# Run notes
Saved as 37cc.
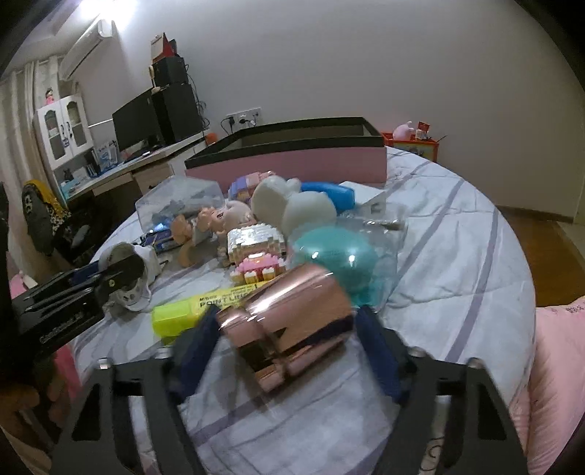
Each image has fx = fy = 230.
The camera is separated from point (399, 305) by 4.6 in.
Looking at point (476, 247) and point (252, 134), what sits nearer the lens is point (476, 247).
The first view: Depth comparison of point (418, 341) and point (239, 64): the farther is point (239, 64).
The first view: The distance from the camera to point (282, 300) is 3.6 in.
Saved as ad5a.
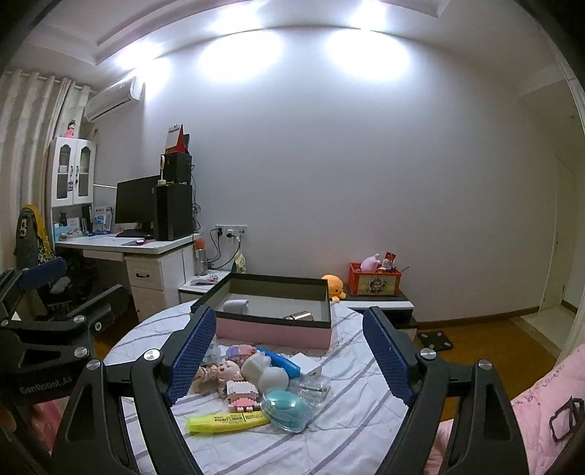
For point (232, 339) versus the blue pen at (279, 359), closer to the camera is the blue pen at (279, 359).
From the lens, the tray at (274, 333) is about 15.5 in away.
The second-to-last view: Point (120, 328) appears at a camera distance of 5.2 in.
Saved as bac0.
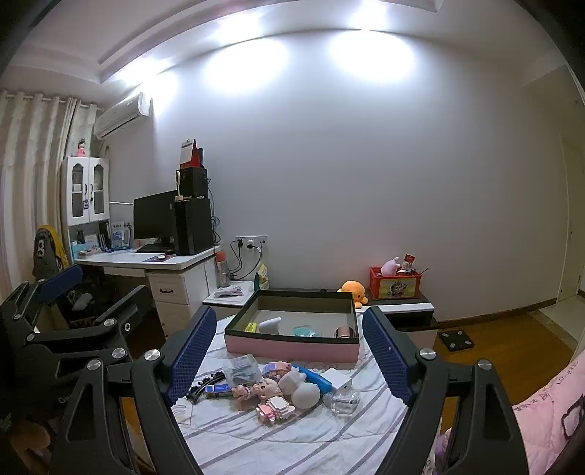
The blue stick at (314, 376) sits 12.9 in from the camera.
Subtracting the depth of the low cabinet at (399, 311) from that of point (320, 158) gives 10.7 in.
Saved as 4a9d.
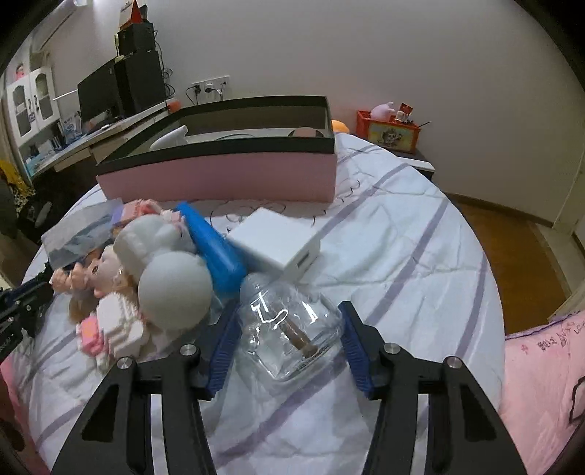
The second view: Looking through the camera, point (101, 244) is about 46.2 in away.
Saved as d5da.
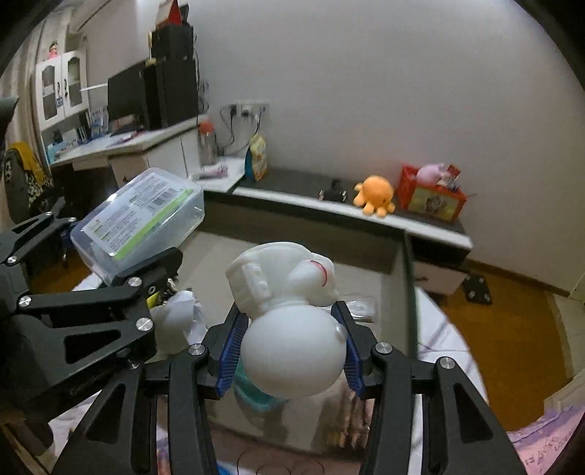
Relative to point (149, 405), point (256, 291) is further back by 1.6 in.
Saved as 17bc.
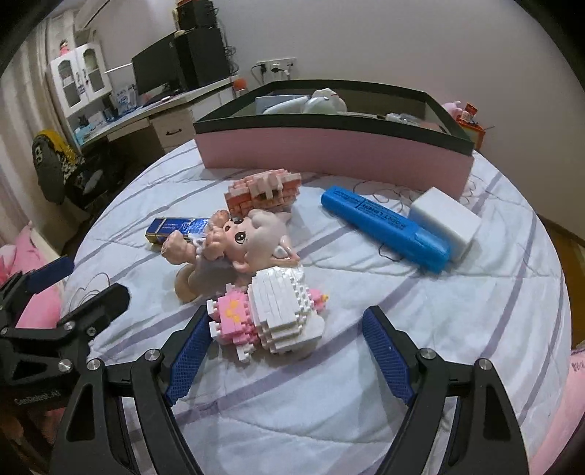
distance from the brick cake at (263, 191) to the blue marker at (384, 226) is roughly 3.1 in
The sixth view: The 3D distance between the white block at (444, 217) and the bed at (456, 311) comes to 2.4 in.
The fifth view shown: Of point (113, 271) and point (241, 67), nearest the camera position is point (113, 271).
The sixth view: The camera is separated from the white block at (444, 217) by 4.8 in.
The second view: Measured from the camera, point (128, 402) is 7.9 in away.
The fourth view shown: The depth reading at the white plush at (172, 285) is 3.9 in.
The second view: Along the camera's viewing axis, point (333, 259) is 61.0 in out.
